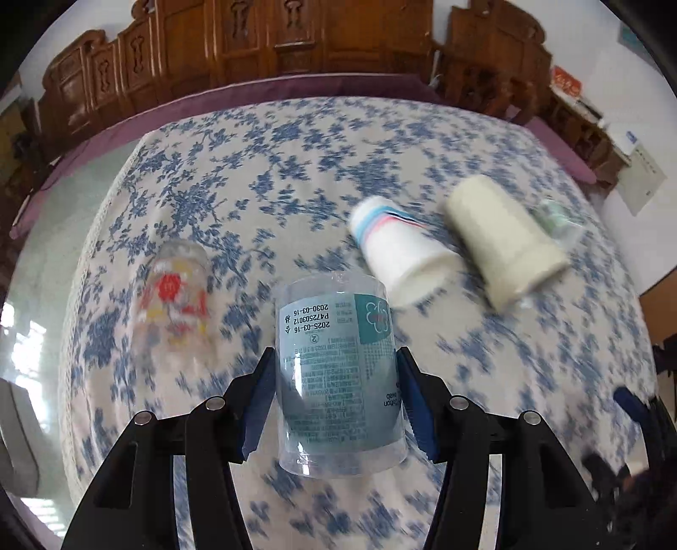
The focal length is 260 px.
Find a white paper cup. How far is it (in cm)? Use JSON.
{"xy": [410, 262], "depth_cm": 17.9}
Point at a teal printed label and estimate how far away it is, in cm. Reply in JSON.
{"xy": [337, 380], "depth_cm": 8.7}
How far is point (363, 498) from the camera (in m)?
0.15
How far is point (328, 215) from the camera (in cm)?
27.5
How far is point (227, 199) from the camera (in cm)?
28.3
